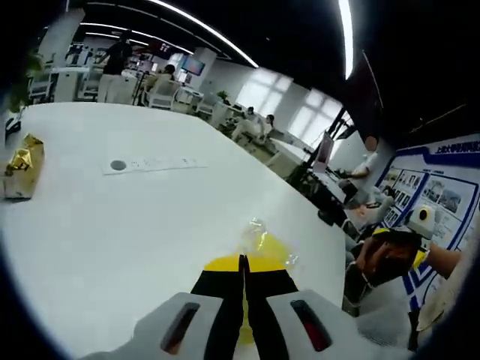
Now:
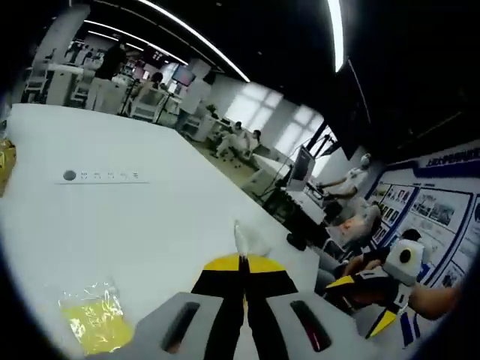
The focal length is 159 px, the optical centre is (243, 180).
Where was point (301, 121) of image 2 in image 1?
[312, 105]
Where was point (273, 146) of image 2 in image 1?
[286, 130]
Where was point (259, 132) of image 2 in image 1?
[272, 116]
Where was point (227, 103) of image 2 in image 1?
[237, 89]
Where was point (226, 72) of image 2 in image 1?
[234, 59]
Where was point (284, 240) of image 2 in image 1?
[314, 217]
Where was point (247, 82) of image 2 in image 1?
[256, 68]
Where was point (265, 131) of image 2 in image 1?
[277, 115]
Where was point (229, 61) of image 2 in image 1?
[237, 49]
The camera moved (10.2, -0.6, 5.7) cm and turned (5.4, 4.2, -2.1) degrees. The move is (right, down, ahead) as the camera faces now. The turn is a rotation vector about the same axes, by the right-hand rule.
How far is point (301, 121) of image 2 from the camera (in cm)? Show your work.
Same point in image 1: (312, 105)
Lens distortion: too large to triangulate
Depth by eye: about 445.9 cm
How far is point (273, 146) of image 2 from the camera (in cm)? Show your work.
Same point in image 1: (286, 130)
Lens distortion: small
With the camera's turn undone = (286, 130) rotated by (-5.4, -4.2, 2.1) degrees = (274, 148)
Parallax in y = 148 - 146 = 2 px, too small to triangulate
Depth by eye: about 480.5 cm
